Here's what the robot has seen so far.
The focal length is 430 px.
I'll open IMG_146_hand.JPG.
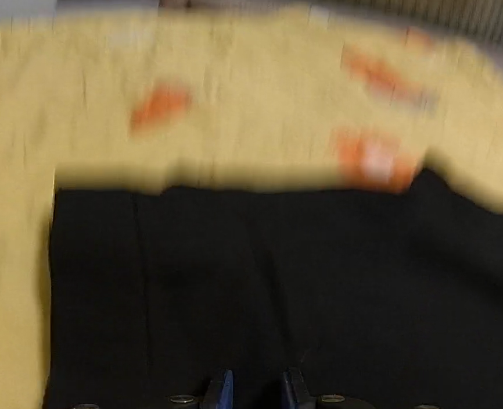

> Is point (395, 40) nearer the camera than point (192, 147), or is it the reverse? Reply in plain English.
Out of point (395, 40) and point (192, 147), closest to the camera is point (192, 147).
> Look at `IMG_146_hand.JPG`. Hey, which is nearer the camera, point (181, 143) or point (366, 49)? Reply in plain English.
Out of point (181, 143) and point (366, 49), closest to the camera is point (181, 143).
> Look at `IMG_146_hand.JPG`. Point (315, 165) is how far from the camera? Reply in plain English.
The range from the camera to point (315, 165) is 33.7 cm.
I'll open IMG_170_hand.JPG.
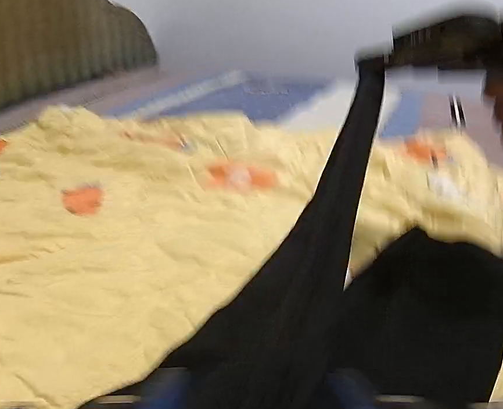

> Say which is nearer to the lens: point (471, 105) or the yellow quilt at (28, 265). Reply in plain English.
Checking point (471, 105) against the yellow quilt at (28, 265), the one with less depth is the yellow quilt at (28, 265).
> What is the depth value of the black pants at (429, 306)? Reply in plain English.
Looking through the camera, the black pants at (429, 306) are about 29.9 cm away.
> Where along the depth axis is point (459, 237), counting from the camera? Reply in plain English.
Point (459, 237) appears at a camera distance of 38.5 cm.
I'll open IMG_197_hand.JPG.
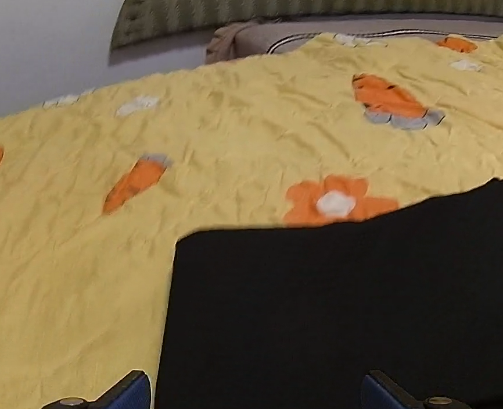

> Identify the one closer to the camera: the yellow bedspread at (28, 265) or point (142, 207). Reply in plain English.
The nearer to the camera, of the yellow bedspread at (28, 265) and point (142, 207), is the yellow bedspread at (28, 265).
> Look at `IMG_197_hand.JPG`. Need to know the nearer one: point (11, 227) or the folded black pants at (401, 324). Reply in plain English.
When point (11, 227) and the folded black pants at (401, 324) are compared by distance to the camera, the closer is the folded black pants at (401, 324).
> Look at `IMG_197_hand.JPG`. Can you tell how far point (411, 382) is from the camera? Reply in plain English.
The camera depth at point (411, 382) is 19.5 cm.
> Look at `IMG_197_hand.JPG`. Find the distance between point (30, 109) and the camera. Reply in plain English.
In camera coordinates, point (30, 109) has a depth of 71.1 cm.
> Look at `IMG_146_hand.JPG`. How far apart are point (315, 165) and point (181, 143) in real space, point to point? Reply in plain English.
A string stretched from point (315, 165) to point (181, 143) would measure 10.4 cm.
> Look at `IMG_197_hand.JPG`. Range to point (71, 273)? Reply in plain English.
The distance from the camera to point (71, 273) is 32.4 cm.
